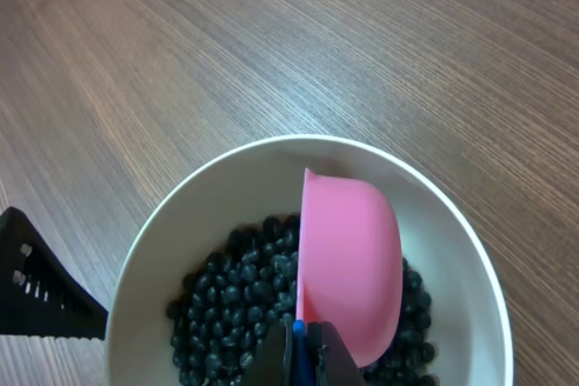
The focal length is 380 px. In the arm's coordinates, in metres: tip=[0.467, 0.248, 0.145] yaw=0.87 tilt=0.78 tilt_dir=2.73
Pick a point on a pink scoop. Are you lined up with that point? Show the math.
Pink scoop: at (351, 252)
Spot straight below the gripper: (303, 340)
Offset right in the image: about 0.009 m
Offset up in the image: about 0.026 m
Image right, in the arm's axes = (cos(yaw), sin(yaw)) = (cos(0.87), sin(0.87)) = (0.645, 0.764)
Image up, in the arm's axes = (-sin(yaw), cos(yaw)) = (-0.764, 0.645)
Move = offset right * image right + offset up * image up = 0.009 * (0.645, 0.764) + 0.026 * (-0.764, 0.645) = (-0.014, 0.024) m
Target = tip + move = (0.467, 0.248) + (-0.014, 0.024) = (0.453, 0.272) m
Distance to move = sqrt((-0.014)^2 + 0.024^2) = 0.028 m
Lined up (within 0.02 m)? 0.028 >= 0.02, so no
